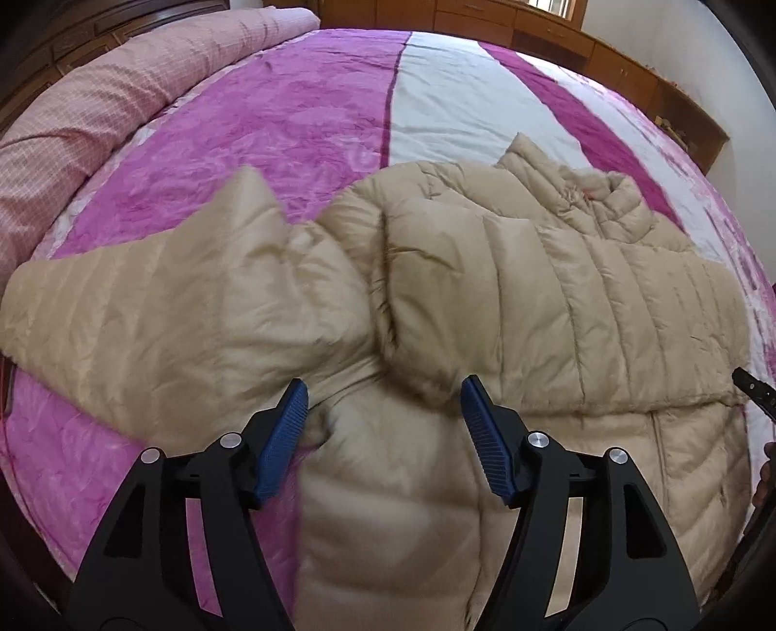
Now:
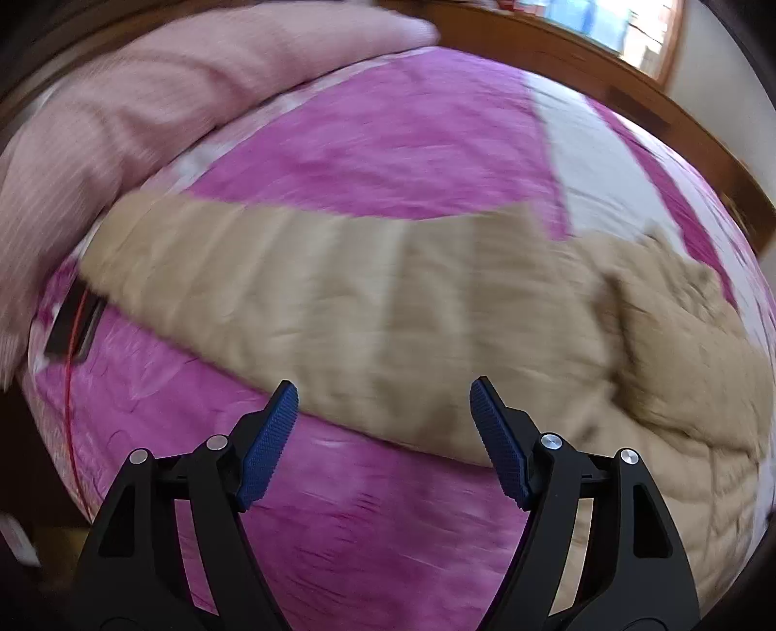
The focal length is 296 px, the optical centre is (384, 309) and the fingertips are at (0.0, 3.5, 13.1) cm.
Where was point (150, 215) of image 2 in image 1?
[27, 283]
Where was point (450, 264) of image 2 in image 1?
[169, 264]
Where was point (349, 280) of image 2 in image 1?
[116, 304]
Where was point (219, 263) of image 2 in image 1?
[57, 312]
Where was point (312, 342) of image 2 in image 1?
[95, 364]
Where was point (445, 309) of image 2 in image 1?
[155, 314]
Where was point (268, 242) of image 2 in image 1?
[84, 284]
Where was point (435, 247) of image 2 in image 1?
[168, 250]
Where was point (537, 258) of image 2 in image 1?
[216, 233]
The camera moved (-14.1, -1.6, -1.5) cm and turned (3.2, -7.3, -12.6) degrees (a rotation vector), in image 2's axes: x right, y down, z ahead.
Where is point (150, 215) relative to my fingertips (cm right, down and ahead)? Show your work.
Match in image 1: (27, 283)
Lens distortion: too large to triangulate
Depth by eye: about 19.5 cm
Right of the camera: about -21.2 cm
Down from the camera: about -8.5 cm
Offset = (right, down, depth) - fingertips = (-21.2, -8.5, 19.5) - (0.0, 3.5, 13.1) = (-21.2, -12.0, 6.4) cm
Between the fingers? no
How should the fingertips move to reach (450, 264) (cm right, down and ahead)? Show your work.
Match in image 1: (169, 264)
Lens distortion: too large to triangulate
Depth by eye: about 17.0 cm
Right of the camera: about 3.9 cm
Down from the camera: about -2.7 cm
Offset = (right, down, depth) - fingertips = (3.9, -2.7, 17.0) - (0.0, 3.5, 13.1) = (3.9, -6.2, 3.9) cm
Between the fingers? no
